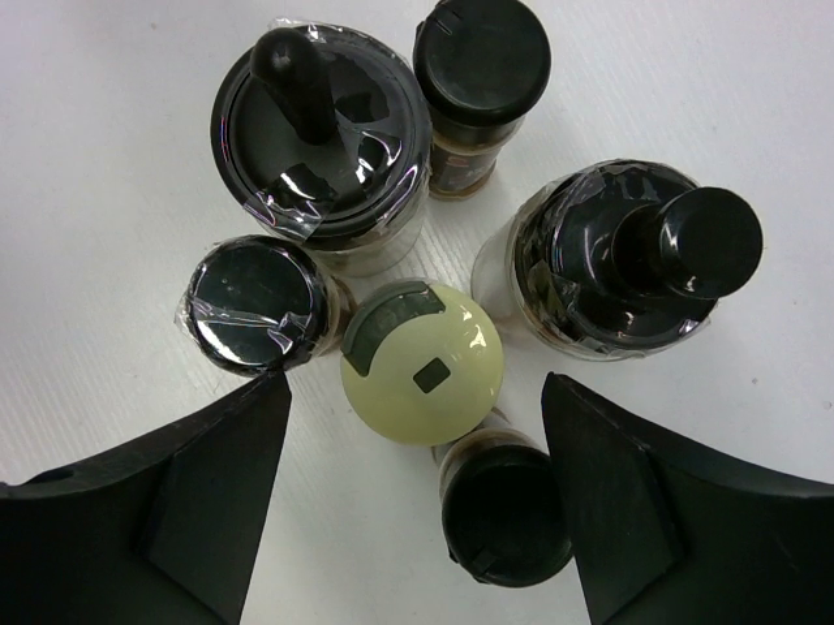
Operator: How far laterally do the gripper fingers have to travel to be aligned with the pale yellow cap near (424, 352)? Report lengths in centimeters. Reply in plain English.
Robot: Best guess: 0.3cm right.
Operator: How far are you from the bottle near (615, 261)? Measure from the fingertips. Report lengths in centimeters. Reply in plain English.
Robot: Approximately 6.5cm.
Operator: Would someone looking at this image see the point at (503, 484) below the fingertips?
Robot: Yes.
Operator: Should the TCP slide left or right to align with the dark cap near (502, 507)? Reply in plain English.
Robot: From what I can see, right.
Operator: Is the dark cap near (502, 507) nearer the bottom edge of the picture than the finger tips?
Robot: Yes.
